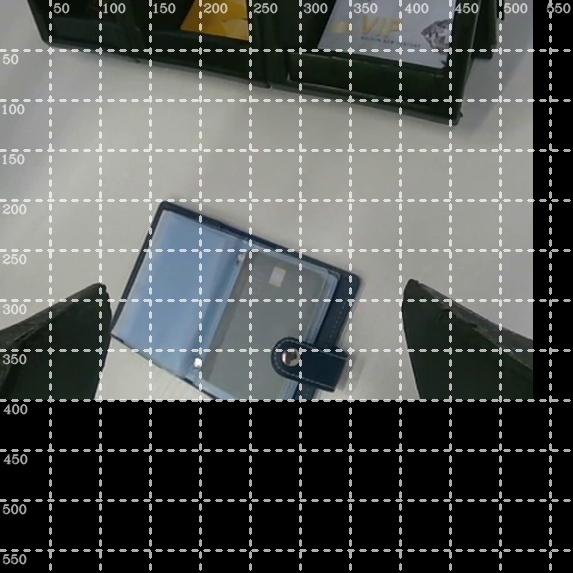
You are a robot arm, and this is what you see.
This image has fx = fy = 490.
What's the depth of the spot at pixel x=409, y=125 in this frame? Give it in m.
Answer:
0.298 m.
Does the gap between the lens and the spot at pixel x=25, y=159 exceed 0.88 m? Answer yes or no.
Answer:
No.
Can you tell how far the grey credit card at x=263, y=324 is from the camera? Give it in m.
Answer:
0.291 m.
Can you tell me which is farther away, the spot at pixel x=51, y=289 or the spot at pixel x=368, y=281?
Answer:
The spot at pixel x=51, y=289.
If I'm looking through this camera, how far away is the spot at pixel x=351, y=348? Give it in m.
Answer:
0.272 m.
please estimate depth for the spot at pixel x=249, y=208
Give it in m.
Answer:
0.330 m.
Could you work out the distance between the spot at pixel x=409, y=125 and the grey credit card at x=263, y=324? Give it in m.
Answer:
0.149 m.
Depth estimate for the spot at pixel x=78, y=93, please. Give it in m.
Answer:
0.444 m.
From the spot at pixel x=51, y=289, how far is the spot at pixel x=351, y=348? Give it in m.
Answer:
0.247 m.
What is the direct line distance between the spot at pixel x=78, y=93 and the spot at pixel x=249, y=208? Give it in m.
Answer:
0.218 m.
